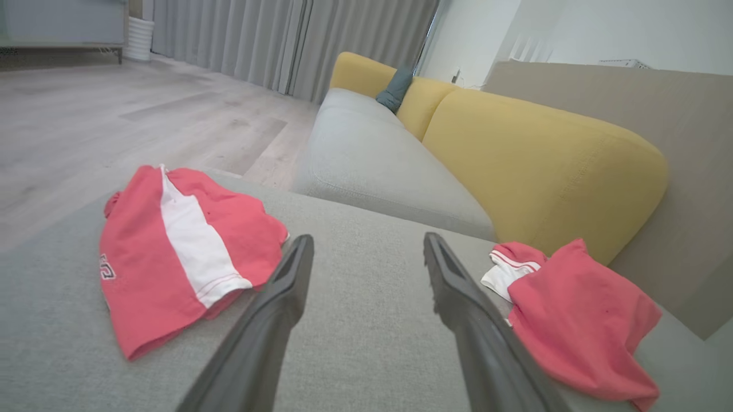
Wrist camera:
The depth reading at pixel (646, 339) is 40.9 cm.
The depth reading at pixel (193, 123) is 163.0 cm.
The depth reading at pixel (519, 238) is 75.9 cm.
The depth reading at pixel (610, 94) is 93.4 cm.
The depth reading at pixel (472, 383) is 6.5 cm.
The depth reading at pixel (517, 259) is 46.1 cm.
